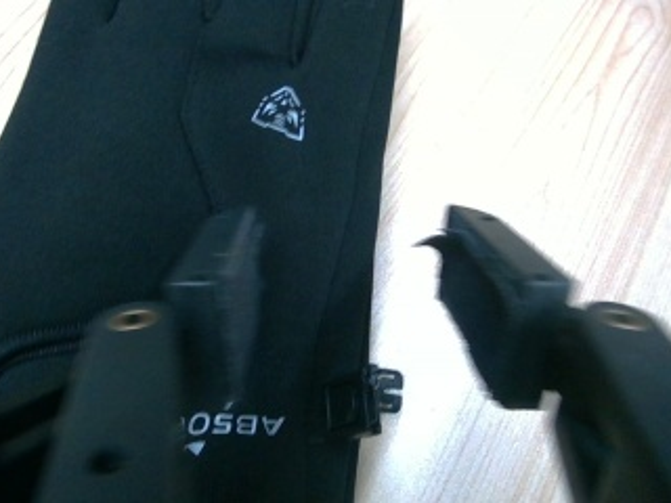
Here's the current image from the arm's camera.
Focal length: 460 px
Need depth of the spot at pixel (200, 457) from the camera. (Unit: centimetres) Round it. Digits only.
10
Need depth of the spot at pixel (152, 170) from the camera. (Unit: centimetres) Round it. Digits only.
12
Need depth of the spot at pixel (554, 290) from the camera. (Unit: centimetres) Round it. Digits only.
7
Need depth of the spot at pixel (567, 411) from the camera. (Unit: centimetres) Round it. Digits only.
7
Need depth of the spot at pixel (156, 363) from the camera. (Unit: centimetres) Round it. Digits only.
6
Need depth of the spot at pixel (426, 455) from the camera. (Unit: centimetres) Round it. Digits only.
12
